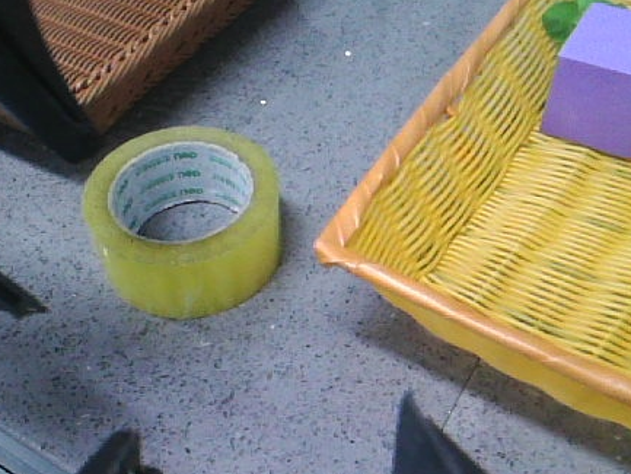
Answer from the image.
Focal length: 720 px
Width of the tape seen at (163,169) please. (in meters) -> Approximately 0.102 m
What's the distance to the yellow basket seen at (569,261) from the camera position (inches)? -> Approximately 15.7 in
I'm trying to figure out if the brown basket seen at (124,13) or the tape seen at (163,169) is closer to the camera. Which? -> The tape
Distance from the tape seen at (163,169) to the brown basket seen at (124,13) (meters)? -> Approximately 0.210 m
